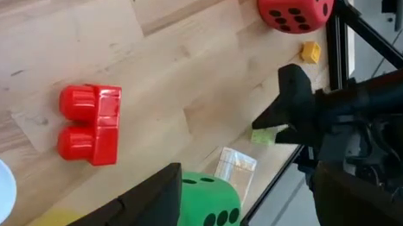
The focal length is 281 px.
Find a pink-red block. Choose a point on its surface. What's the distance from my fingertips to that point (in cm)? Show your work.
Where the fingertips would meet: pixel (247, 173), depth ≈ 11.0 cm
Pink-red block: pixel (91, 123), depth ≈ 21.5 cm
Forward = object depth - fingertip depth = 21.5 - 11.0 = 10.5 cm
Right of the fingertips ≈ -11.0 cm
Down from the fingertips ≈ -1.9 cm
Total distance = √(forward² + right² + down²) = √(10.5² + (-11.0)² + (-1.9)²) = 15.3 cm
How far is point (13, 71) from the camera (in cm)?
19.3
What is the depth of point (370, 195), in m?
0.075
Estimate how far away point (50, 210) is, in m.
0.226
